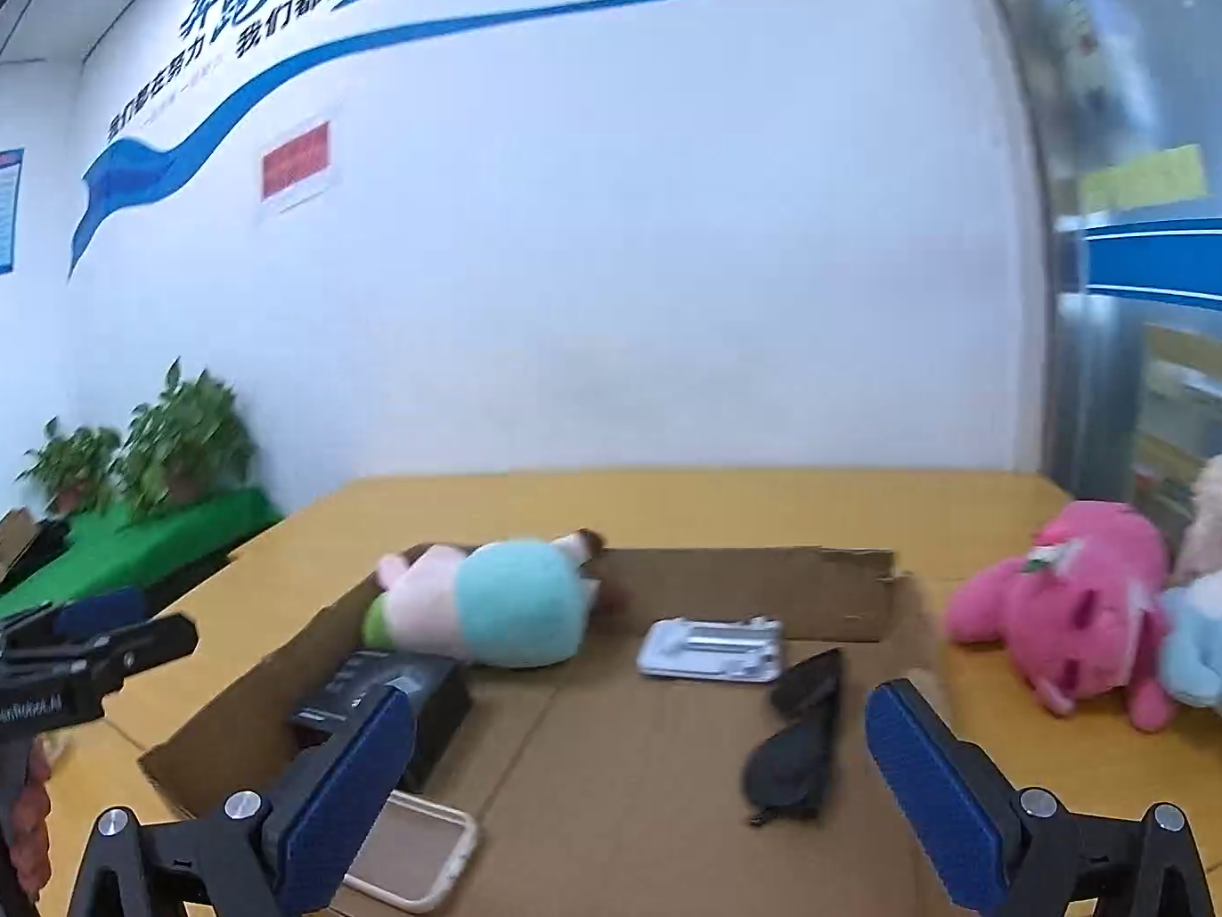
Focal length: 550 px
Estimate the light blue plush at column 520, row 596's real width, not how big it looks in the image. [meters] Format: JSON
=> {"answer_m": 0.099}
How far apart, point to point, are the cardboard box at column 619, row 902 and the light blue plush at column 520, row 596, in meters? Format: JSON
=> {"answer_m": 0.225}
